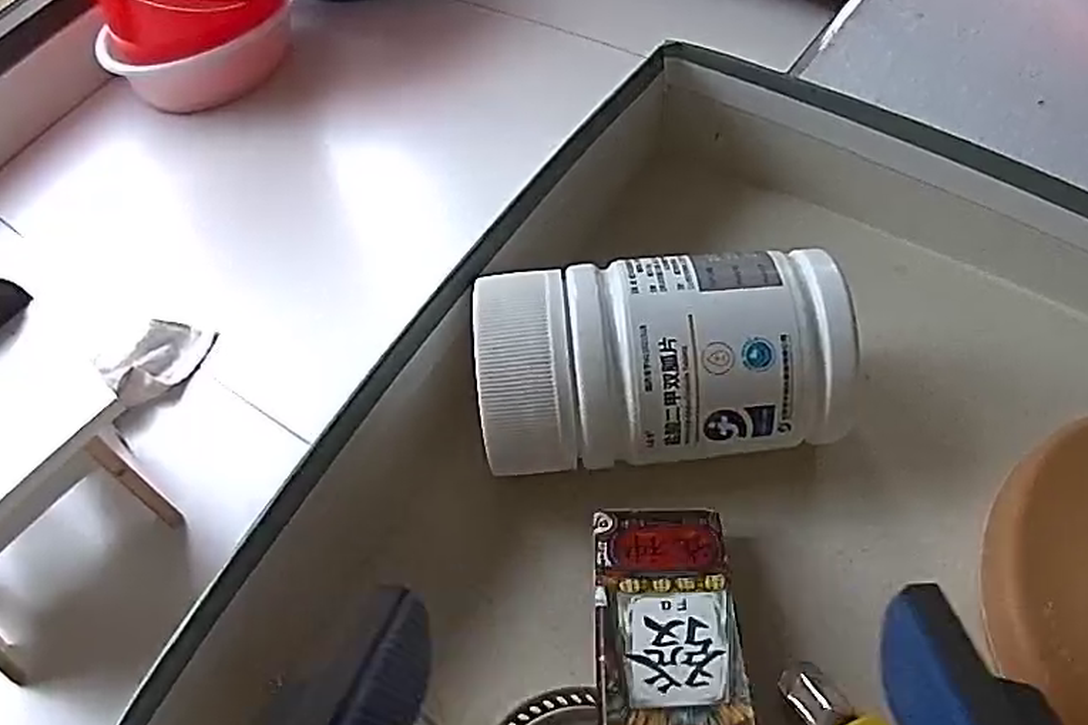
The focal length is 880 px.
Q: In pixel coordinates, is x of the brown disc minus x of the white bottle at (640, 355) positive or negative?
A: positive
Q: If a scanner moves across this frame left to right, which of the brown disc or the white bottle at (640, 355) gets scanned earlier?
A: the white bottle
